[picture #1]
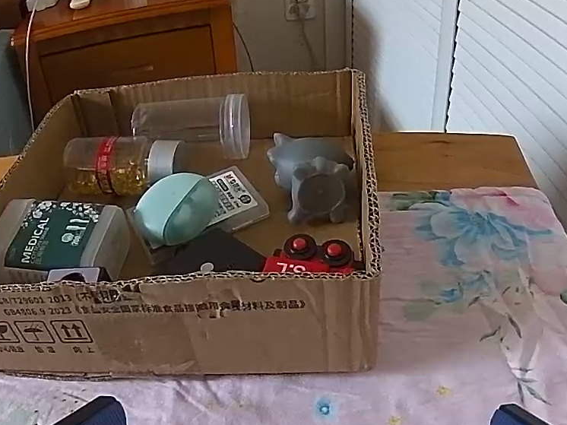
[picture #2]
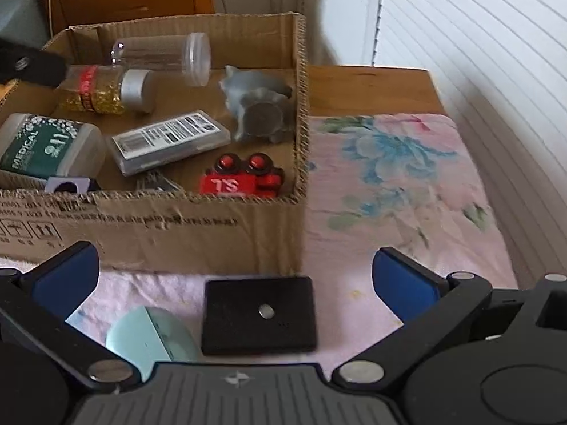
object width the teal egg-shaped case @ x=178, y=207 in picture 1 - 0.057 m.
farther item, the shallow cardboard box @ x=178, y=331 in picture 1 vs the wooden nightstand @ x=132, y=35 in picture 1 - The wooden nightstand.
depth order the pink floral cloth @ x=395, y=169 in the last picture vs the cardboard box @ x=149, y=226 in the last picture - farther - The pink floral cloth.
